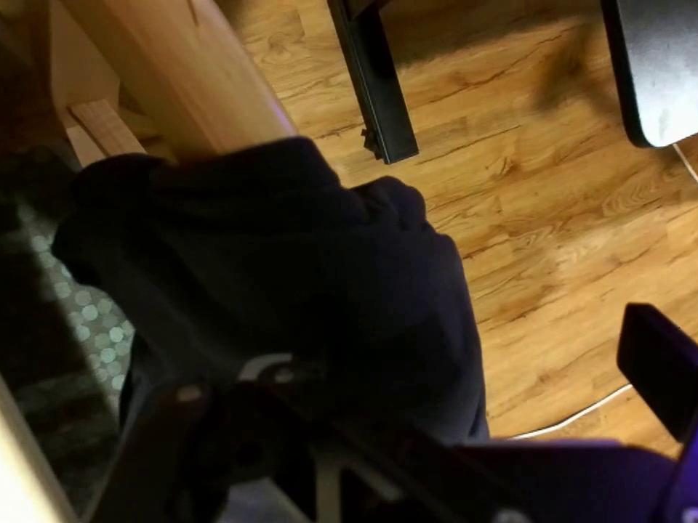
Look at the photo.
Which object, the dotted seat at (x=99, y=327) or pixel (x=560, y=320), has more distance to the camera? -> pixel (x=560, y=320)
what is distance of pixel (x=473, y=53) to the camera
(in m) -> approx. 1.068 metres
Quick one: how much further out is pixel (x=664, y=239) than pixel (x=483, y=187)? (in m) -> approx. 0.188 metres
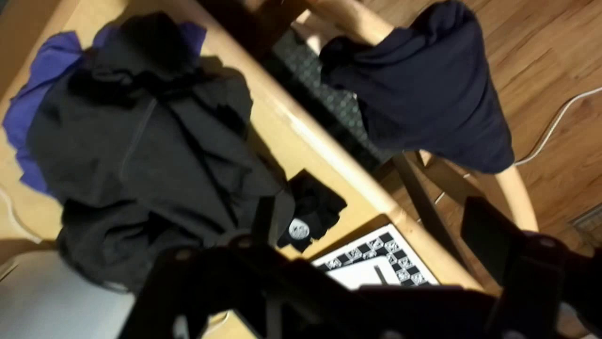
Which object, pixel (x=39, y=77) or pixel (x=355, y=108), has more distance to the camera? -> pixel (x=355, y=108)
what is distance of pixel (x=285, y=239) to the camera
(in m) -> approx. 0.521 metres
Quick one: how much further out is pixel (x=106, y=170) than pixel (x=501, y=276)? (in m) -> approx. 0.224 metres
